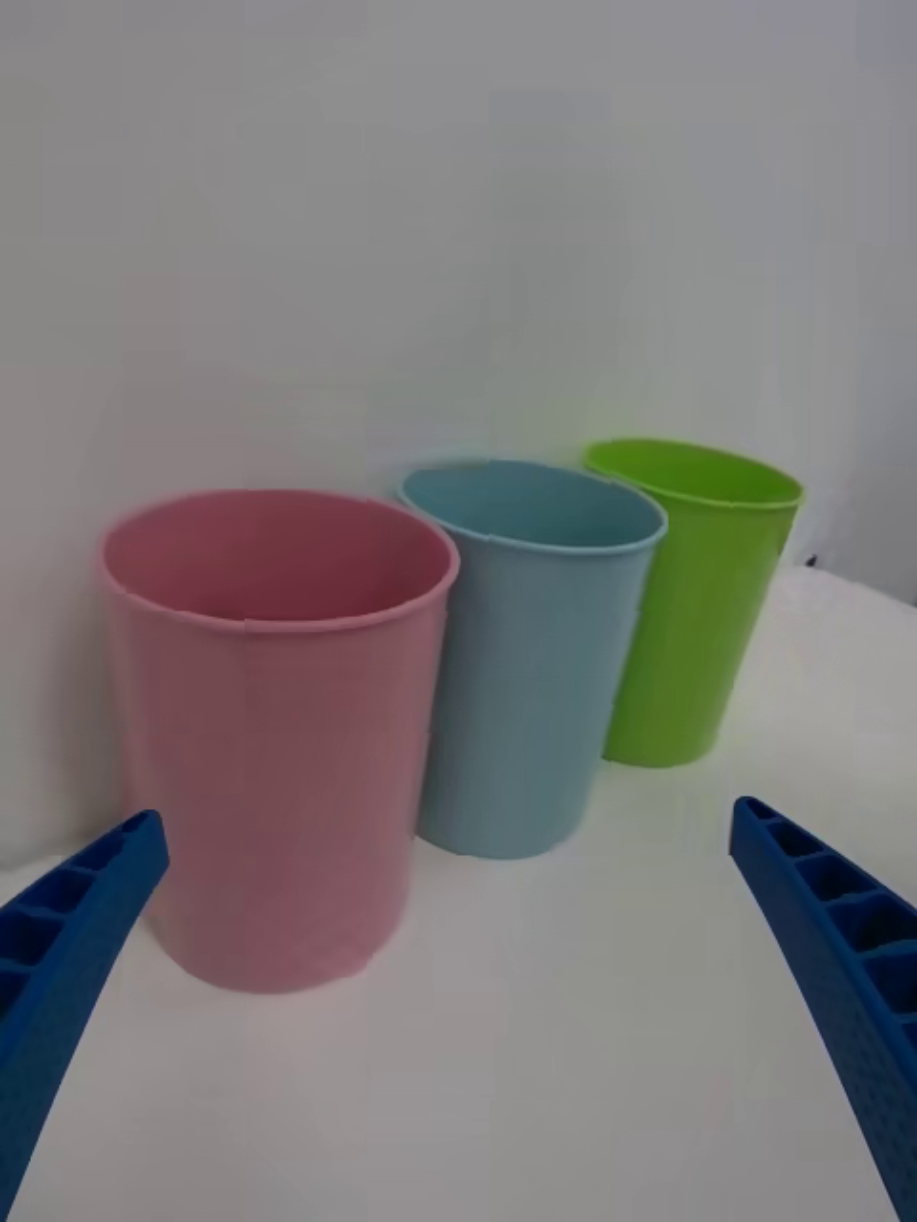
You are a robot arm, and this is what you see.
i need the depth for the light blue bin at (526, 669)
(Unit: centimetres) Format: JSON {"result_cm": 42.0}
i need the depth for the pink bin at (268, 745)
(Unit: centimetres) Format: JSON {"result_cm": 31.4}
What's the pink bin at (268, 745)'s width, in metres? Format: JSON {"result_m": 0.144}
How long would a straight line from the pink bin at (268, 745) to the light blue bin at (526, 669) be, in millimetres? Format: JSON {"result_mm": 160}
